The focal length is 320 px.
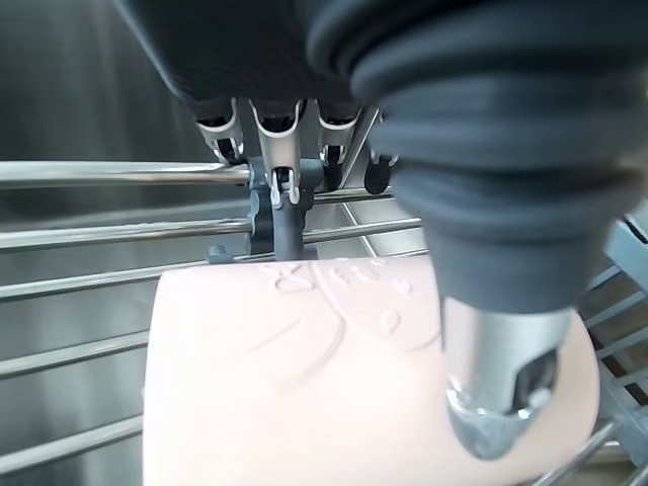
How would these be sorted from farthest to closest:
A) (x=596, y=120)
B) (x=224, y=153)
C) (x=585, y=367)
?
(x=224, y=153) > (x=585, y=367) > (x=596, y=120)

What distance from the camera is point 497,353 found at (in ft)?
0.212

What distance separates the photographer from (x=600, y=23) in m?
0.041

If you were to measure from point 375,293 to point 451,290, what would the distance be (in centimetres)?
2.3

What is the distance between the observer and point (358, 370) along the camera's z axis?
75 millimetres

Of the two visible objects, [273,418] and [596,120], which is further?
[273,418]

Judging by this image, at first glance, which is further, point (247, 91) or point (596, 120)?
point (247, 91)

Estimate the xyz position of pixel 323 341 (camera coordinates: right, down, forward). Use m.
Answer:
(-0.002, 0.019, 0.076)

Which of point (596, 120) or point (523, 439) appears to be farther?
point (523, 439)

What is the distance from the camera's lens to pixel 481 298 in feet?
0.201

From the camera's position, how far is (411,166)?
6.1 centimetres

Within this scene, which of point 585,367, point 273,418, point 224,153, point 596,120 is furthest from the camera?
point 224,153

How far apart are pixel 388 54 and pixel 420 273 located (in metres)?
0.055

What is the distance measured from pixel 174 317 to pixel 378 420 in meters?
0.054

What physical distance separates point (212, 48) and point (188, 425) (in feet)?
0.256

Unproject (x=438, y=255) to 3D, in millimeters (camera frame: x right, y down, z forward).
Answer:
(22, -1, 64)

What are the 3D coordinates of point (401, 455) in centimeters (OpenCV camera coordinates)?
(1.6, 4.5, 7.5)

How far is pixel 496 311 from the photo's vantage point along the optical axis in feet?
0.200

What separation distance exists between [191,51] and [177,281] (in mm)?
53

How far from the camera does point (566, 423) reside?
0.280 feet

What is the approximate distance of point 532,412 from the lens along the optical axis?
6.7 cm

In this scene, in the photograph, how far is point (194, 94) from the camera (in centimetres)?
8.3

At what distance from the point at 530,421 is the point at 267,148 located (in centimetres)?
12.4
